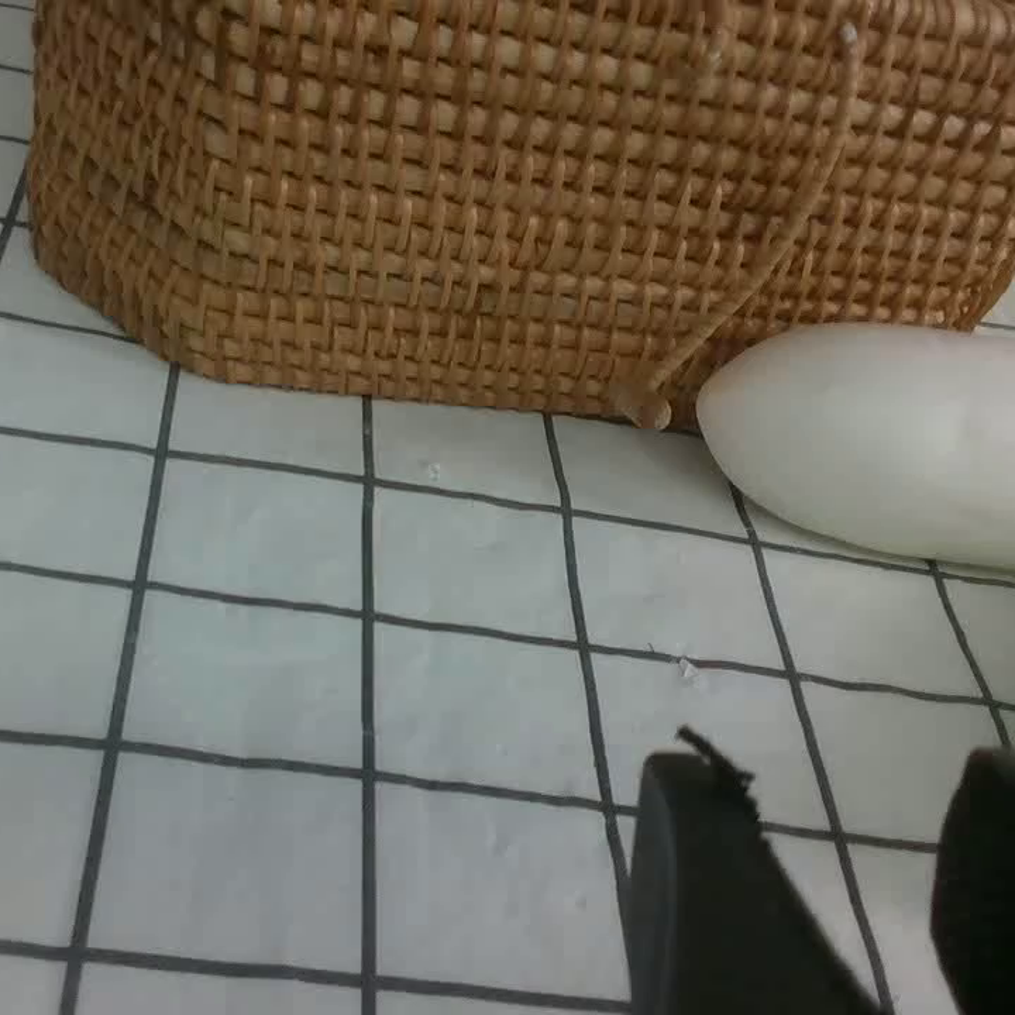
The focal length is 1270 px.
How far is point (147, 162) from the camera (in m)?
0.287
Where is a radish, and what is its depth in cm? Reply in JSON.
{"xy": [957, 443], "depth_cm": 28.7}
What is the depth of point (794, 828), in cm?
25.9
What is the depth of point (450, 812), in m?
0.244
